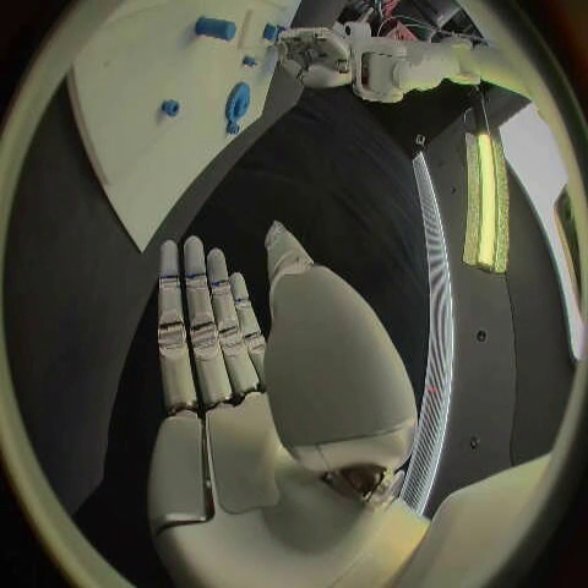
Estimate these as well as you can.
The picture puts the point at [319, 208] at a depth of 94.3 centimetres.
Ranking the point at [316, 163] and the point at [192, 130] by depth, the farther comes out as the point at [316, 163].
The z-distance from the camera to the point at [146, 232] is 17.1 centimetres.
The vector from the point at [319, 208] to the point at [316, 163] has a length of 34.3 centimetres.
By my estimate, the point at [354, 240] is 100.2 centimetres from the camera.
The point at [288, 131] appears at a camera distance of 100.6 centimetres.
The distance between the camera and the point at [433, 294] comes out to 123.1 centimetres.
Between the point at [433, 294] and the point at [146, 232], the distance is 189.3 centimetres.
